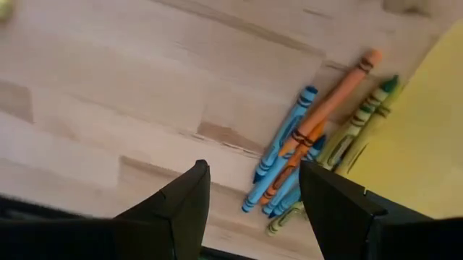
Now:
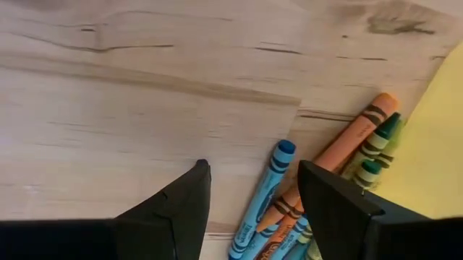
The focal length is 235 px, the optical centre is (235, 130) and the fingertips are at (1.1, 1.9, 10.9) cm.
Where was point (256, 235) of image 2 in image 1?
[278, 157]
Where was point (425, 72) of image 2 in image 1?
[422, 46]
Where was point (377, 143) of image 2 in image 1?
[379, 95]
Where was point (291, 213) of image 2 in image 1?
[305, 141]
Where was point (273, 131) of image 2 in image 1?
[304, 74]
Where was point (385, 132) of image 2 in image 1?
[387, 88]
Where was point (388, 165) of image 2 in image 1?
[386, 116]
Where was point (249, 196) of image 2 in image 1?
[280, 123]
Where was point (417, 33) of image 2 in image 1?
[418, 14]
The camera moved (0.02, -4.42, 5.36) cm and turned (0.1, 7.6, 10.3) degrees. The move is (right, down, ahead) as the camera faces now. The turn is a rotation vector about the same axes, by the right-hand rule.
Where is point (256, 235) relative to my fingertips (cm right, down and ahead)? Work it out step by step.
In image 1: (278, 157)
Lens distortion: small
Without the rotation = (278, 157) rotated by (-0.1, -7.6, -10.3) degrees = (251, 152)
Parallax in y = 152 − 235 = -83 px
Pixels from centre = 152 − 130 = 22 px
Depth = (focal length × move down − pixels from centre × move ahead) / parallax = (235 × (-4.42) − 22 × 5.36) / (-83) = (-1038.7 − 117.92) / (-83) = -1156.62 / (-83) = 13.9 cm
Right of the camera = (x − centre x) × depth / focal length = (256 − 235) × 13.9 / 235 = 1.2 cm
Down from the camera = (y − centre y) × depth / focal length = (235 − 130) × 13.9 / 235 = 6.2 cm
From the fingertips = (right, down, depth) − fingertips = (1.2, 6.2, 13.9) − (1.1, 1.9, 10.9) = (0.1, 4.3, 3.0) cm
Would the fingertips close on that exact spot? no
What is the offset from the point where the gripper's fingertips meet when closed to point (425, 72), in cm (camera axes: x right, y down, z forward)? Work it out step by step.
In image 1: (422, 46)
Lens distortion: small
Without the rotation = (422, 46) rotated by (-0.1, -7.6, -10.3) degrees = (360, 27)
Parallax in x = 360 − 425 = -65 px
Pixels from centre = 360 − 235 = 125 px
Depth = (focal length × move right − pixels from centre × move ahead) / parallax = (235 × 0.02 − 125 × 5.36) / (-65) = (4.7 − 670) / (-65) = -665.3 / (-65) = 10.2 cm
Right of the camera = (x − centre x) × depth / focal length = (425 − 235) × 10.2 / 235 = 8.2 cm
Down from the camera = (y − centre y) × depth / focal length = (72 − 130) × 10.2 / 235 = -2.5 cm
From the fingertips = (right, down, depth) − fingertips = (8.2, -2.5, 10.2) − (1.1, 1.9, 10.9) = (7.1, -4.4, -0.7) cm
Would the fingertips close on that exact spot? no
